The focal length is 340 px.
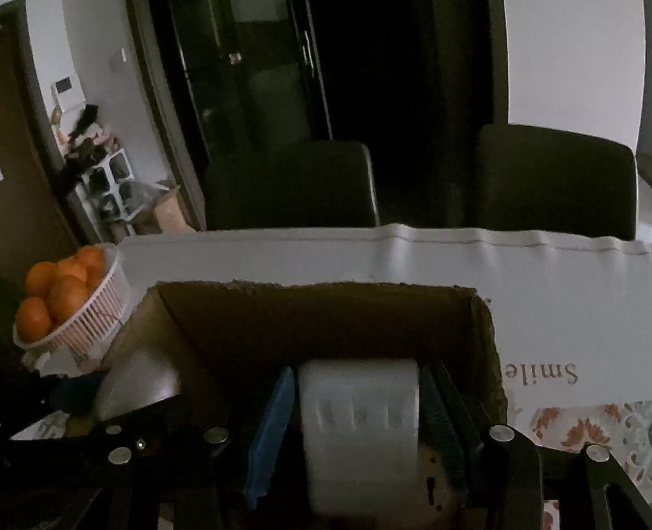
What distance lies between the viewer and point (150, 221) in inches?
62.35

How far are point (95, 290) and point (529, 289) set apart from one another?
586 millimetres

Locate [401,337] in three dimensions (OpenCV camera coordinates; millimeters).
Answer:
(47, 45, 203)

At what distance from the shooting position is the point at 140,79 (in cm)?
129.9

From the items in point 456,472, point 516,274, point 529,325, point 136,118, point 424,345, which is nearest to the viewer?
point 456,472

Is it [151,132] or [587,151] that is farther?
[151,132]

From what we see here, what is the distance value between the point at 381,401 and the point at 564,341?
0.982 feet

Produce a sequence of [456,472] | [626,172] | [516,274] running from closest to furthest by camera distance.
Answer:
[456,472] < [516,274] < [626,172]

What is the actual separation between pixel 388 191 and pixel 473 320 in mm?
1435

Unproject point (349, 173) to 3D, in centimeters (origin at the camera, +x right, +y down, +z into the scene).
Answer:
(3.8, -15.6, 56.0)

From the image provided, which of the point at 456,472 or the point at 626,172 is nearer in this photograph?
the point at 456,472

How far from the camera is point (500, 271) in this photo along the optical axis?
0.390 metres

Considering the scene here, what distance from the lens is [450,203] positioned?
1500 mm

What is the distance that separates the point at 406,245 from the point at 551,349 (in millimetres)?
250

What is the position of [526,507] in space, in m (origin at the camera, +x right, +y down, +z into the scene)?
(0.038, 0.047, 0.044)

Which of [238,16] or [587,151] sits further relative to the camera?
[238,16]

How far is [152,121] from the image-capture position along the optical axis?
56.45 inches

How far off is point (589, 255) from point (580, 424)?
0.274 meters

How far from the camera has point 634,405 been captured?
199 millimetres

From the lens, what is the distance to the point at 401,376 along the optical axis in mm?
104

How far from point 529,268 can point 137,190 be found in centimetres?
179.0

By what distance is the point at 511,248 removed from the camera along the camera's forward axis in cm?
42.2

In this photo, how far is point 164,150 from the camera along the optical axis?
5.029 ft
